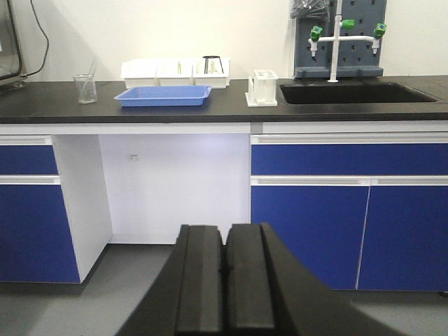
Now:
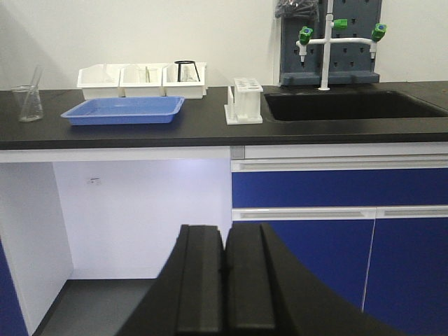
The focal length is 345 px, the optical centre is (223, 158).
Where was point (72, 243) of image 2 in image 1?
[112, 212]
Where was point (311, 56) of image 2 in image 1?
[322, 52]
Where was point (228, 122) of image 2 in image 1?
[249, 105]
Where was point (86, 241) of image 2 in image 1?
[124, 210]
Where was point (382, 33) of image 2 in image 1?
[382, 31]
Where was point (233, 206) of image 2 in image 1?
[251, 173]
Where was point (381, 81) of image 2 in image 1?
[384, 75]
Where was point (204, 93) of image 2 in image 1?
[228, 83]
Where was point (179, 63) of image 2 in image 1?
[206, 58]
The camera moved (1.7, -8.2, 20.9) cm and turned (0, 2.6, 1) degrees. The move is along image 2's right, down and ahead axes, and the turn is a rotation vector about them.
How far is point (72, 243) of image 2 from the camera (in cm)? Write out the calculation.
Match in image 1: (112, 212)
Lens distortion: small
Corrected for the turn = (112, 212) rotated by (0, -2.6, -1) degrees = (95, 215)
Disparity in y = 215 − 243 = -28 px
Pixels from centre = 215 − 158 = 57 px
Depth = (focal length × move down − pixels from centre × move ahead) / disparity = (345 × (-8.2) − 57 × 20.9) / (-28) = (-2829 − 1191.3) / (-28) = -4020.3 / (-28) = 143.6 cm
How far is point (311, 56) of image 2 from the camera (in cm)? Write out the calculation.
Match in image 1: (322, 52)
Lens distortion: small
Corrected for the turn = (322, 52) rotated by (0, -2.6, -1) degrees = (303, 52)
Disparity in x = 303 − 311 = -8 px, too small to triangulate
Depth by eye ≈ 145.6 cm
